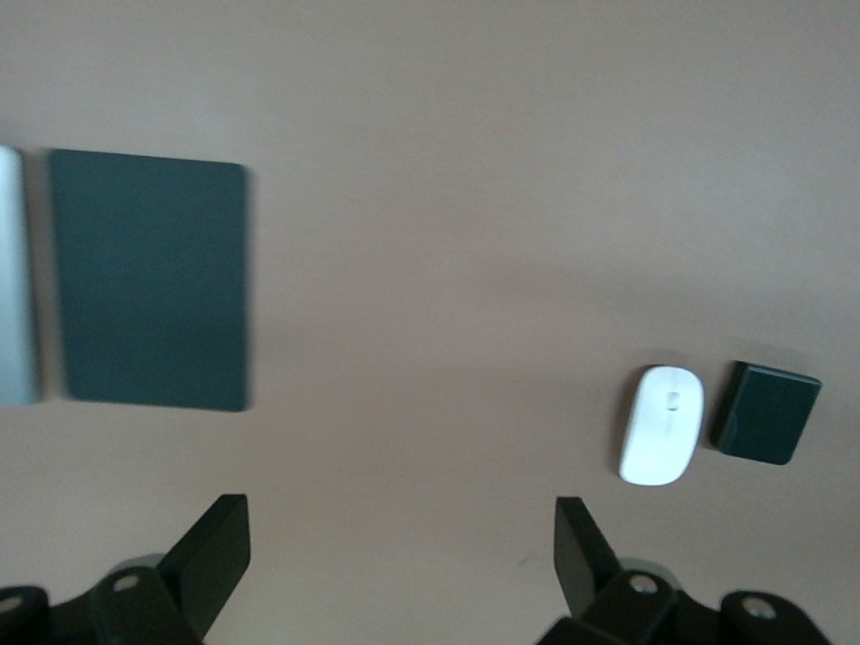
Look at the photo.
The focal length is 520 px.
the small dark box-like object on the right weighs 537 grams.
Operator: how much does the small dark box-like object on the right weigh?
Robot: it weighs 537 grams.
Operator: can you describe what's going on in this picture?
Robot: a two-fingered black gripper is hovering over a plain, light-coloured surface. on the right there's a white computer mouse beside a small dark box-like object, and on the left there's a flat dark teal rectangle with part of a pale blue-grey item at the edge. the middle of the surface is empty.
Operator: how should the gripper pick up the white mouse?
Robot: gently, by its long sides
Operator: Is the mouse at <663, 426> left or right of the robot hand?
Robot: right
